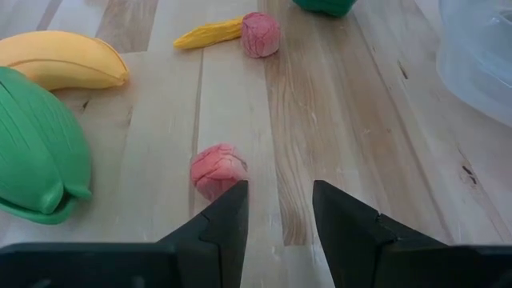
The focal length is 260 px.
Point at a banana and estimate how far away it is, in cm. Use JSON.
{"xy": [62, 59], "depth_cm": 15.5}
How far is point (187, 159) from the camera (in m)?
0.148
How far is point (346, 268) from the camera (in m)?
0.076
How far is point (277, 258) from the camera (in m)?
0.121
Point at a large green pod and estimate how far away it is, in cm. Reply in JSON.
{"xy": [45, 155], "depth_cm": 11.3}
